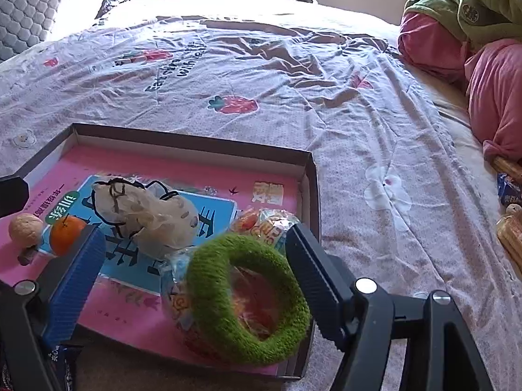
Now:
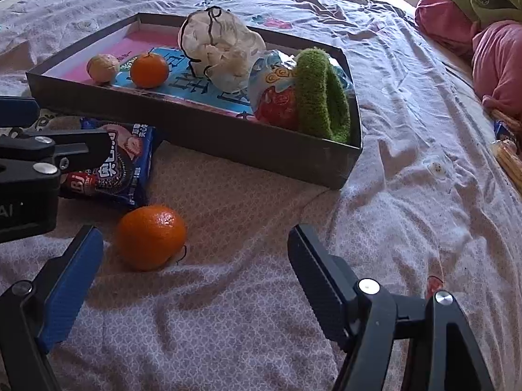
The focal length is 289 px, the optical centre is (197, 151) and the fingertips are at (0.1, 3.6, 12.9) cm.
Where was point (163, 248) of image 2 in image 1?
out of view
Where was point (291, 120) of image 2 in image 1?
[209, 345]
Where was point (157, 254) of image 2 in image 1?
out of view
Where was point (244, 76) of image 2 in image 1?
[173, 247]
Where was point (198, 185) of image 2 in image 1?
out of view
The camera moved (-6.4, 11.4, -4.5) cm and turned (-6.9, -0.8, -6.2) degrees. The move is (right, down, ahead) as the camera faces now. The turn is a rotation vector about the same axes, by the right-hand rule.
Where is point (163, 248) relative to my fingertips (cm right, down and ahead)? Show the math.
In image 1: out of view, so can't triangulate
Depth ≈ 14.2 cm
Right of the camera ≈ -1.7 cm
Down from the camera ≈ 5.0 cm
Offset = (right, down, depth) - fingertips = (-1.7, 5.0, 14.2) - (0.1, 3.6, 12.9) = (-1.8, 1.4, 1.3) cm
Between the fingers? maybe
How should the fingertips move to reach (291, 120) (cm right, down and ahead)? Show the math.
In image 1: (209, 345)
Lens distortion: too large to triangulate
Depth ≈ 19.0 cm
Right of the camera ≈ 6.5 cm
Down from the camera ≈ -2.2 cm
Offset = (right, down, depth) - fingertips = (6.5, -2.2, 19.0) - (0.1, 3.6, 12.9) = (6.4, -5.8, 6.1) cm
Between the fingers? no
